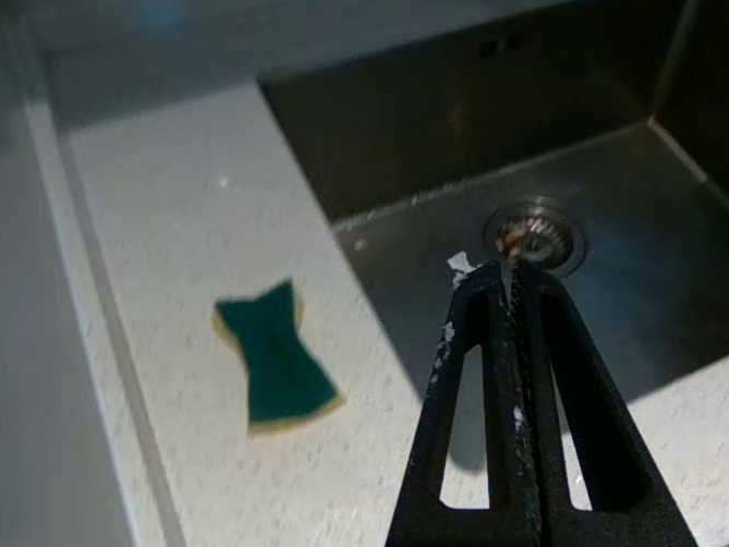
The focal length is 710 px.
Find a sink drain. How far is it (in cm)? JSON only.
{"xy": [535, 236], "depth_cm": 81.0}
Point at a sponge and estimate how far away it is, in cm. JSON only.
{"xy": [293, 394], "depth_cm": 44.3}
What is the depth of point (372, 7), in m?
0.677
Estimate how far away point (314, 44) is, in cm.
64.4
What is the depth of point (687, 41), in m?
0.809
